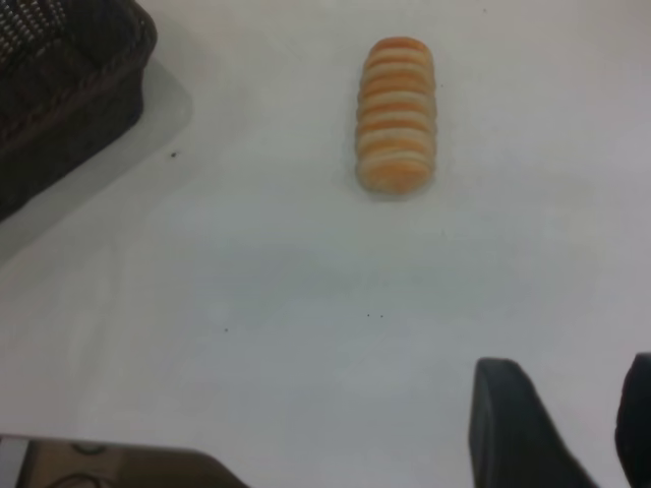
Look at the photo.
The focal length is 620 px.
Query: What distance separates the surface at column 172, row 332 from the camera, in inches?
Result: ~18.6 in
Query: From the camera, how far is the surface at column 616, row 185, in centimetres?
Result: ~48.7 cm
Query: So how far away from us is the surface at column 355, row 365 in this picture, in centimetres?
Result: ~44.5 cm
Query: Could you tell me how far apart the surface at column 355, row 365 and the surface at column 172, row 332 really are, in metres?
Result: ~0.142 m
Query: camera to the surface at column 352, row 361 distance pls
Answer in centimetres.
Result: ~44.6 cm
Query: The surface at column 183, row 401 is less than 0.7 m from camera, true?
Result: yes
